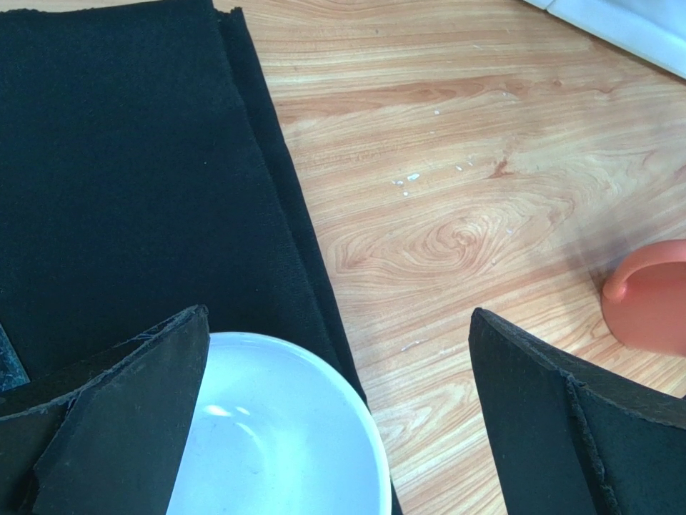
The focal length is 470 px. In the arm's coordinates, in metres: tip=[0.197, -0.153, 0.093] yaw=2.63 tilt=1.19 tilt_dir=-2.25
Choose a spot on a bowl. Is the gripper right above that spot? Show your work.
Bowl: at (306, 408)
Where the gripper would land: (272, 343)
Gap right in the image ≈ 0.006 m
Gap up in the image ≈ -0.027 m
Image right, in the arm's axes = (cos(yaw), sin(yaw)) = (cos(2.63), sin(2.63)) = (-0.872, 0.490)
Image up, in the arm's axes = (-sin(yaw), cos(yaw)) = (-0.490, -0.872)
Move = gap right × image right + gap up × image up = 0.006 × (-0.872, 0.490) + (-0.027) × (-0.490, -0.872) = (0.008, 0.026) m
New position = tip + move = (0.197, -0.153) + (0.008, 0.026) = (0.205, -0.127) m
Length of the move = √(0.008² + 0.026²) = 0.027 m
Lined up (within 0.02 m)? 0.027 ≥ 0.02, so no
